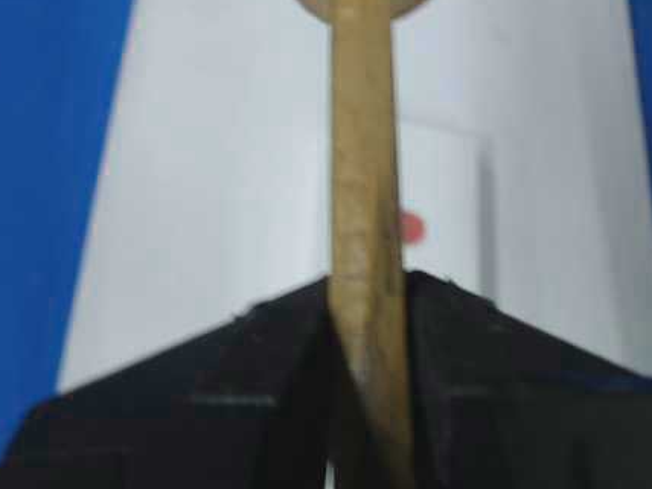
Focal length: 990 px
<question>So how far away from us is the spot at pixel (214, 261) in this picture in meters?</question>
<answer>0.37 metres</answer>
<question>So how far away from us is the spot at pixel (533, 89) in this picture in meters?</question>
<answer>0.44 metres</answer>
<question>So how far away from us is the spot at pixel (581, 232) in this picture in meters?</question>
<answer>0.40 metres</answer>
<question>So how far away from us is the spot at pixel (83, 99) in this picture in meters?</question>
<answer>0.40 metres</answer>
